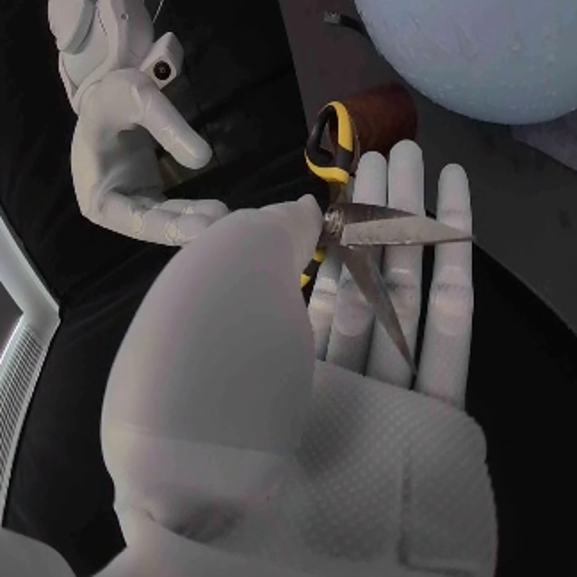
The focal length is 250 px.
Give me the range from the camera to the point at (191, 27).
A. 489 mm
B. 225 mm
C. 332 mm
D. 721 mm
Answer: D
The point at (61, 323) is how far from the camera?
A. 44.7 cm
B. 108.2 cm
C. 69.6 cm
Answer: B
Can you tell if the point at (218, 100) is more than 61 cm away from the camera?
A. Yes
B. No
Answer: A
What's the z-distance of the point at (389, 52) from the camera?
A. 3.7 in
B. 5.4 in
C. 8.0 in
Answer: A
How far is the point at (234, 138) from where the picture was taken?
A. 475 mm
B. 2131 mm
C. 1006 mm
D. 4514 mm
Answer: C
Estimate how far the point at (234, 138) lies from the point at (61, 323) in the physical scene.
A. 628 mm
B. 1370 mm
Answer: B
